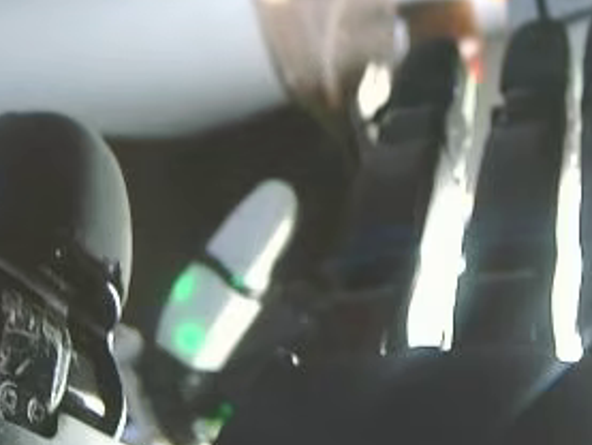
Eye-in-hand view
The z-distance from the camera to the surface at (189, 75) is 647 millimeters.
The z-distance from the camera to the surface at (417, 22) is 528 millimeters.
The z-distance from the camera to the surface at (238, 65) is 626 millimeters.
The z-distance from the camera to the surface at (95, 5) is 464 millimeters.
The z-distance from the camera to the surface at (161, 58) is 586 millimeters.
